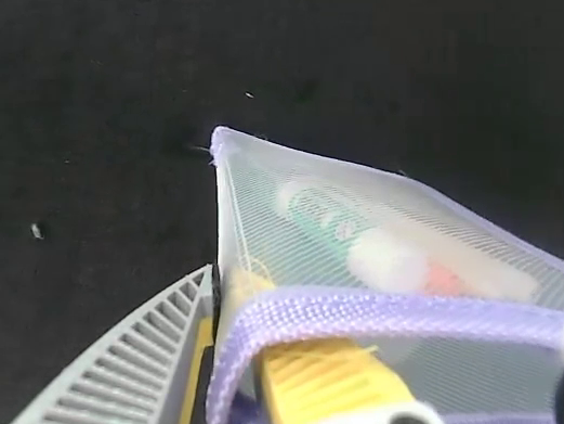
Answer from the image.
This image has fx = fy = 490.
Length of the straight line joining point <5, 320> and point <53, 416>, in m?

~0.225 m

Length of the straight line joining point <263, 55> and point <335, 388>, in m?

~0.234 m

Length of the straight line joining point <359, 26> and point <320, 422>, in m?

~0.265 m

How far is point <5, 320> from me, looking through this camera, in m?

~0.269 m

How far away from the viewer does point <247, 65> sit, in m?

~0.284 m

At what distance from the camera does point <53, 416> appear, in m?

~0.078 m

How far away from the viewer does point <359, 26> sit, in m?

~0.295 m

